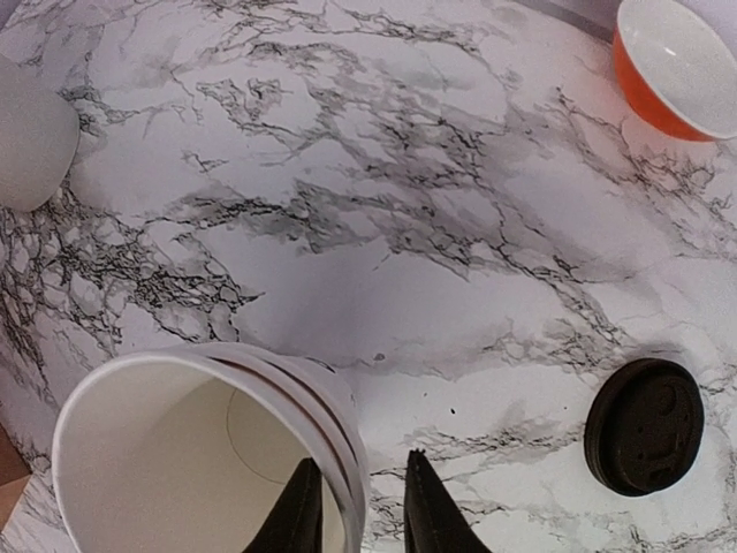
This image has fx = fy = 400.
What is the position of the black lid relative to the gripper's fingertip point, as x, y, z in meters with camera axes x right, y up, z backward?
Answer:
(0.166, -0.032, -0.085)
